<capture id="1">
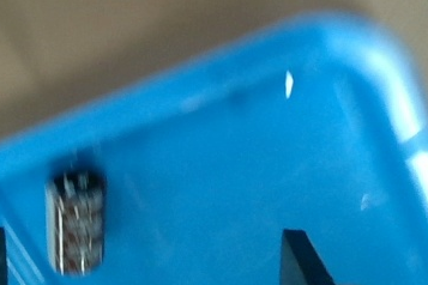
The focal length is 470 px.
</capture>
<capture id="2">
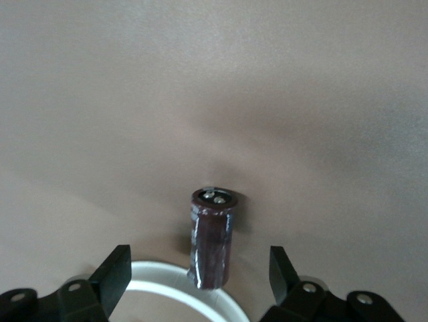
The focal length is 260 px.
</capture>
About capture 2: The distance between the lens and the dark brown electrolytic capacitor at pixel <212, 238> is 0.16 meters.
